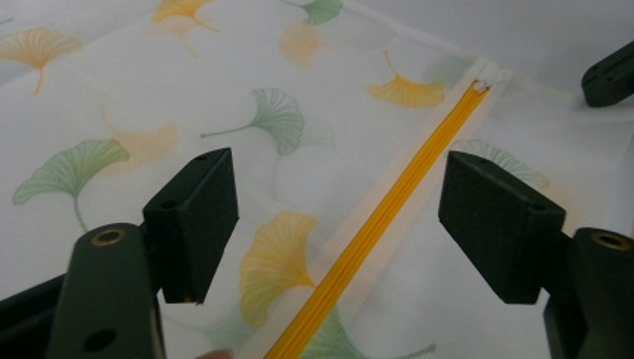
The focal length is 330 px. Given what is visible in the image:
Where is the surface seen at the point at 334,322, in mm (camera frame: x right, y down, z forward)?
(7, 60, 137)

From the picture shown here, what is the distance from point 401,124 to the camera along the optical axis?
199 mm

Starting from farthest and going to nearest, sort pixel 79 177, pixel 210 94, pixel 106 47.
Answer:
pixel 106 47
pixel 210 94
pixel 79 177

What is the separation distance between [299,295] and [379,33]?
8.10 inches

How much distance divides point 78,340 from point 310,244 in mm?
111

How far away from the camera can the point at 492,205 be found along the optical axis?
0.083m

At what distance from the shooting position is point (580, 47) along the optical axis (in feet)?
0.865

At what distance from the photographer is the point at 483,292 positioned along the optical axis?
14.8cm

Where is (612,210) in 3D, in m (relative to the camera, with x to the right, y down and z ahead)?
(0.166, 0.017, 0.181)

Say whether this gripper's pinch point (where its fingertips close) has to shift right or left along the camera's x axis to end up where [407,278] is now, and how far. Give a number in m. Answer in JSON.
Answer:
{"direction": "right", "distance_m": 0.031}

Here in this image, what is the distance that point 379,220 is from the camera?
0.164 m

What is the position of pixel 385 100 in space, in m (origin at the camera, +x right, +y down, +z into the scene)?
(0.044, -0.051, 0.209)

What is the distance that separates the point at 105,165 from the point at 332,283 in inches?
5.30

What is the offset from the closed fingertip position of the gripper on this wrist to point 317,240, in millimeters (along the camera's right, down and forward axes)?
(-10, 27, 44)

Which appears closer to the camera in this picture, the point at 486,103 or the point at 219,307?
the point at 219,307

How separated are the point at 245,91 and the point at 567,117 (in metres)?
0.213

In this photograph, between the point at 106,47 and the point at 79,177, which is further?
the point at 106,47

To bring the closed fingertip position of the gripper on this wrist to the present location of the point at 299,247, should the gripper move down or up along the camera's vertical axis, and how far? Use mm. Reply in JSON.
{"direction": "down", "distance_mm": 30}

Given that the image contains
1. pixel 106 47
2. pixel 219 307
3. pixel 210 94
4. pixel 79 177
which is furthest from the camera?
pixel 106 47

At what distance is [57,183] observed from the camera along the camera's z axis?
16.6 centimetres

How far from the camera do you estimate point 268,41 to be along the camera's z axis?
238mm

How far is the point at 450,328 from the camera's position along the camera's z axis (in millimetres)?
138

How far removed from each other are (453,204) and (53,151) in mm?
203

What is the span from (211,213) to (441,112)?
17.0 centimetres

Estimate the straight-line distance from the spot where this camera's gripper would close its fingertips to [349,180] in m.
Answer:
0.064

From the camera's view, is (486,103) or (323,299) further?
(486,103)

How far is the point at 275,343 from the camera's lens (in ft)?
0.429
